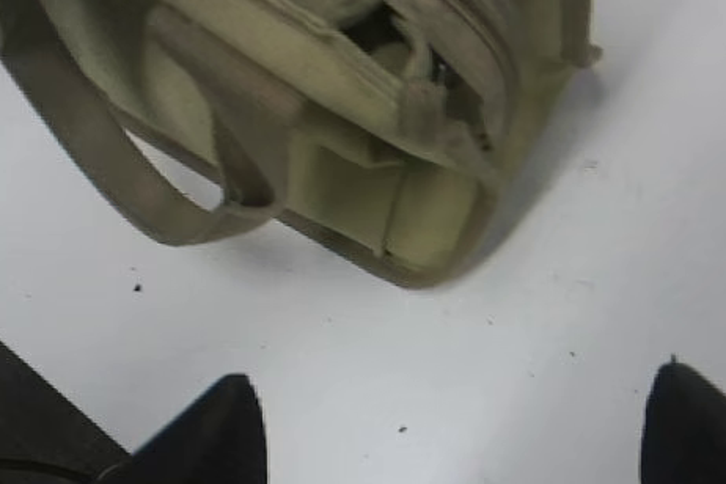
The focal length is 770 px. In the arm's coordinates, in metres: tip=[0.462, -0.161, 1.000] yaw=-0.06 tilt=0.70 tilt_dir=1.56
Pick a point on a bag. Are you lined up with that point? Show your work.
Bag: pixel (362, 77)
Spot straight below the gripper: (468, 469)
Gap right in the picture ≈ -0.025 m
Gap up in the picture ≈ 0.096 m
Picture right, in the arm's axes = (cos(yaw), sin(yaw)) = (cos(-0.06), sin(-0.06)) = (0.998, -0.060)
Picture up, in the arm's axes = (-sin(yaw), cos(yaw)) = (0.060, 0.998)
Move = gap right × picture right + gap up × picture up = -0.025 × (0.998, -0.060) + 0.096 × (0.060, 0.998) = (-0.019, 0.097) m
Target = tip + move = (0.462, -0.161) + (-0.019, 0.097) = (0.443, -0.064) m
Length of the move = √((-0.019)² + 0.097²) = 0.099 m
Lined up (within 0.02 m)? 0.099 ≥ 0.02, so no
